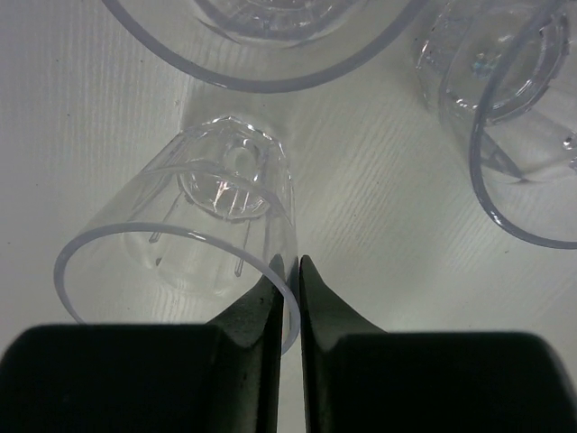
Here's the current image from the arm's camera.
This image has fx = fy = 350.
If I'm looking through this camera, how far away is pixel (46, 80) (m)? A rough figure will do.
0.17 m

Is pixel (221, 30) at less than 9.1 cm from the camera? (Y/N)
N

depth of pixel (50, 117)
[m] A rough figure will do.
0.18 m

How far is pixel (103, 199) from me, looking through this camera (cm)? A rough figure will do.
21 cm

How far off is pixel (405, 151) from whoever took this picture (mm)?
187 mm

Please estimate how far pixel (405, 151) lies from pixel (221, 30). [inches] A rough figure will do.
4 in

